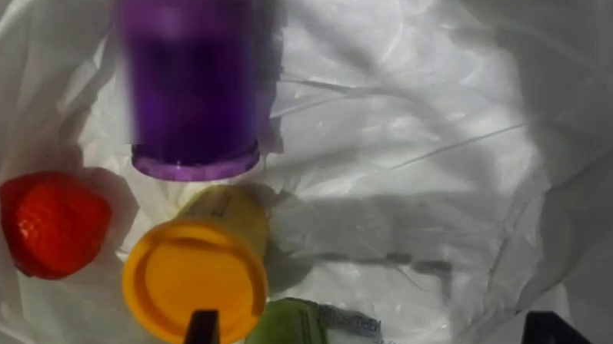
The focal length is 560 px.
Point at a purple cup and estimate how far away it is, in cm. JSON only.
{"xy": [183, 18], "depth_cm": 16.1}
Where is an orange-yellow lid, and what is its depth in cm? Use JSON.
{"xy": [193, 267], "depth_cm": 19.3}
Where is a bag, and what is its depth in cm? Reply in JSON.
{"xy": [501, 175], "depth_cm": 21.1}
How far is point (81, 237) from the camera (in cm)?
21.8
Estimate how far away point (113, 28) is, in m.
0.19
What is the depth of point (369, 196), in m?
0.22
